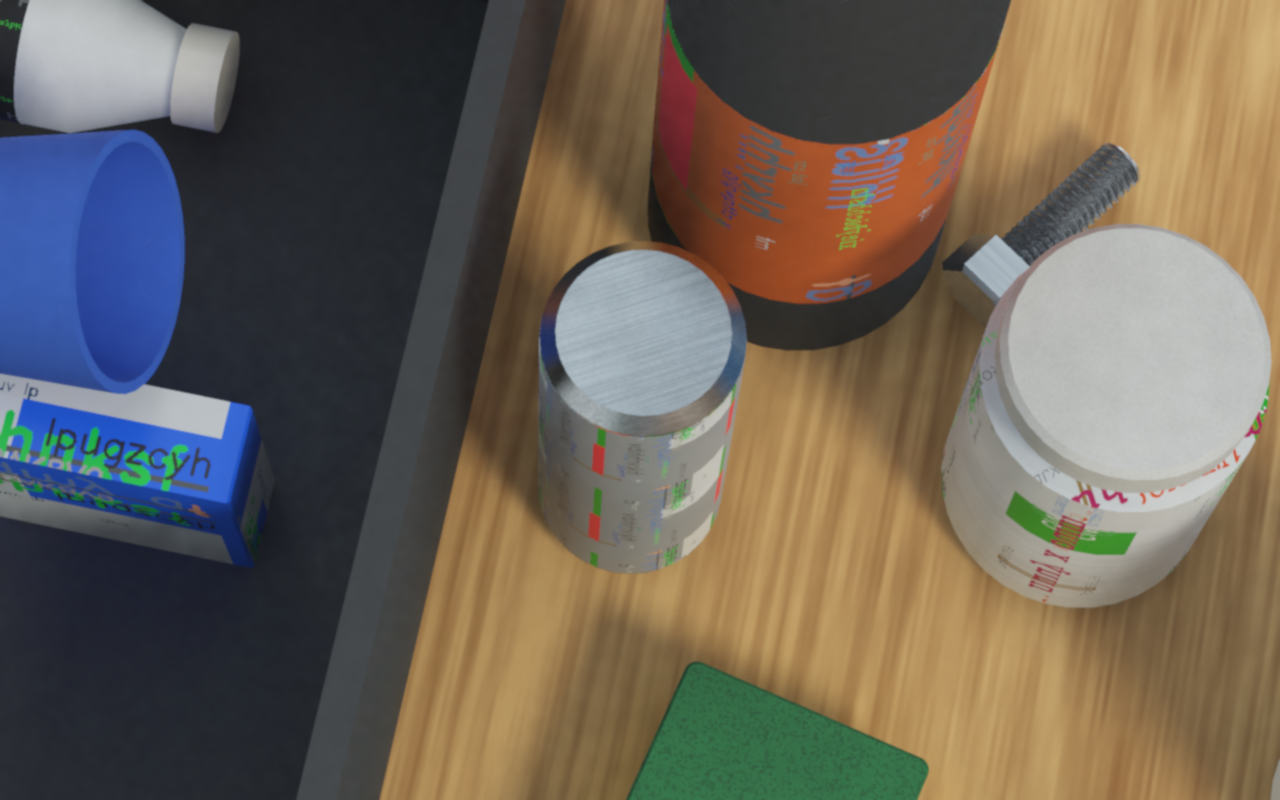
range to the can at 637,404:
905 millimetres.
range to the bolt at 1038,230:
1048 millimetres.
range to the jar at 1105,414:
924 millimetres.
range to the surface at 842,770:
975 millimetres.
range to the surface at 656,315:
913 millimetres.
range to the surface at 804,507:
1038 millimetres.
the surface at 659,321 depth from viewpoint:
912 millimetres.
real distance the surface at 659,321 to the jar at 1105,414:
118 millimetres.
